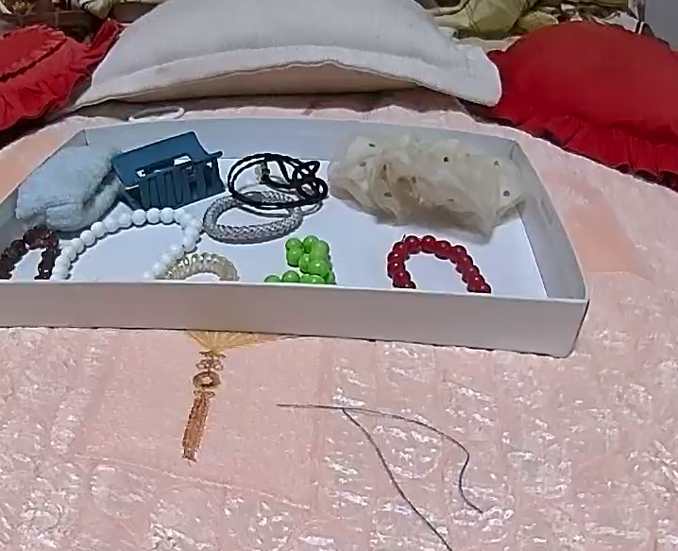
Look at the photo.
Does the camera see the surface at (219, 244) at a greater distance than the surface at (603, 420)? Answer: Yes.
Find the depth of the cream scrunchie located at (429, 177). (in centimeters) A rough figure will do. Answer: Roughly 34 cm.
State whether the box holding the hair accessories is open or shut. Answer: The box is open.
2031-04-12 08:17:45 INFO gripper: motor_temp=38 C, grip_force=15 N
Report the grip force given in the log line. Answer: 15 N
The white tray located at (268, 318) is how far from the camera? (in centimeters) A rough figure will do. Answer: Roughly 27 cm.
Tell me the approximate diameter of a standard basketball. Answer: about 24 cm
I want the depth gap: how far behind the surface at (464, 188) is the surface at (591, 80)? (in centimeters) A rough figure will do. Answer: Roughly 19 cm.
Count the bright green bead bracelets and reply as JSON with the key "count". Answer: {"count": 1}
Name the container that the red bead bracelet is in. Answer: a white box
